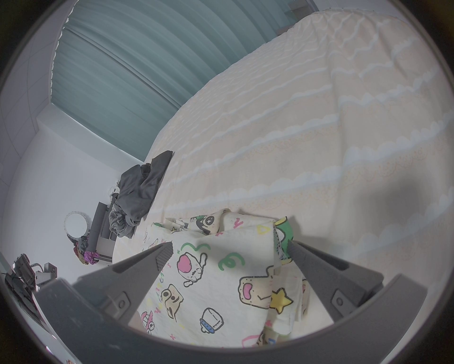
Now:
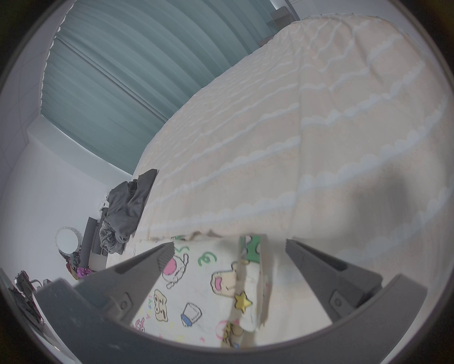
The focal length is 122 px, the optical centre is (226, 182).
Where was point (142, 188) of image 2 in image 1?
[157, 170]
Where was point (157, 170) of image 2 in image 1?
[172, 152]
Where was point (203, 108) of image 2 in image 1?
[222, 91]
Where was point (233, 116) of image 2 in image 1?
[259, 95]
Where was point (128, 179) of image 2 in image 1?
[140, 163]
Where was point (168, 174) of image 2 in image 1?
[186, 154]
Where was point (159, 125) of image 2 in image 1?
[173, 111]
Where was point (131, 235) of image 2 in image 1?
[142, 218]
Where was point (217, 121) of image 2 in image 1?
[241, 101]
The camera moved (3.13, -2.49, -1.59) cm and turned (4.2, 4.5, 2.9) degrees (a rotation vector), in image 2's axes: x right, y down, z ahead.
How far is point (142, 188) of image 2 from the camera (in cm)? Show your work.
Same point in image 1: (157, 170)
Lens distortion: too large to triangulate
Depth by eye ≈ 41.2 cm
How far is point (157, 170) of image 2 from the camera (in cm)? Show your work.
Same point in image 1: (172, 152)
Lens distortion: too large to triangulate
Depth by eye ≈ 46.4 cm
